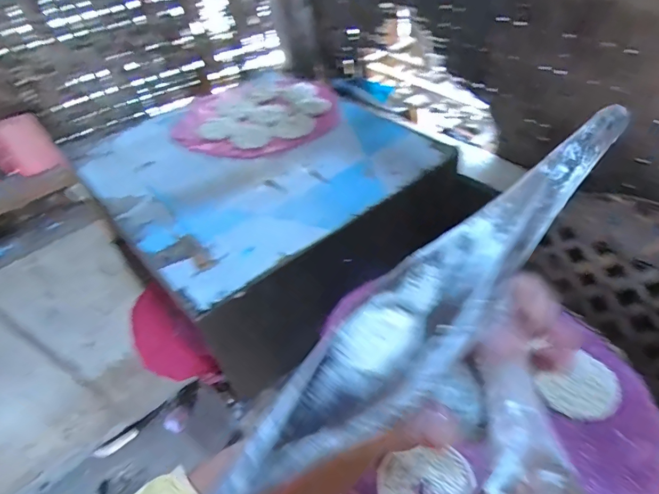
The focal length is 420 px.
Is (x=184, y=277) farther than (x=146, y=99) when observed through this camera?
No

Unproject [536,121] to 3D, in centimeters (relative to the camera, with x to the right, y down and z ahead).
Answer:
(42.7, -25.8, 85.1)

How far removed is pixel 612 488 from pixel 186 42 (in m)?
1.270

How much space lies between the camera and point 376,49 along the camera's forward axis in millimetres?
1232

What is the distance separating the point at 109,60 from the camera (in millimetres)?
1088

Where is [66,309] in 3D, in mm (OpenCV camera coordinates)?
(-695, 169, 1149)

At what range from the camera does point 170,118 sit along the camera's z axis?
93.9cm

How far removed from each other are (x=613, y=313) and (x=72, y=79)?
48.99 inches

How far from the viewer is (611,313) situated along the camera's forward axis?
58.5 centimetres

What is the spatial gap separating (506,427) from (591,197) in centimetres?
58.2

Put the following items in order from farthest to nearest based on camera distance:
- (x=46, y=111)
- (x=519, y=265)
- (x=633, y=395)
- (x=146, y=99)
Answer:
(x=146, y=99)
(x=46, y=111)
(x=633, y=395)
(x=519, y=265)

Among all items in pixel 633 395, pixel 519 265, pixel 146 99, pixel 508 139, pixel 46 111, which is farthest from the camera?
pixel 146 99

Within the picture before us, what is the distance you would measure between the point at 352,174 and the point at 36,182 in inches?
29.38

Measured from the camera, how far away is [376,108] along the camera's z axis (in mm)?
1160

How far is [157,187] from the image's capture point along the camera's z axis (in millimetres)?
773

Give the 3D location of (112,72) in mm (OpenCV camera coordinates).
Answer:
(-545, -439, 1111)

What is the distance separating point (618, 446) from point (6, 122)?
1.286 metres

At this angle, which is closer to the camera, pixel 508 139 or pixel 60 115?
pixel 508 139

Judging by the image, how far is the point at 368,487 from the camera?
1.238ft

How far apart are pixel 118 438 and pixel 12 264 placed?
2.530 feet

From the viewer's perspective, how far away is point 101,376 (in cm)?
129.3

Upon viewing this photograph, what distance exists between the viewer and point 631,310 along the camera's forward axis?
57.3cm

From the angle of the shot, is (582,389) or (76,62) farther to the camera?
(76,62)
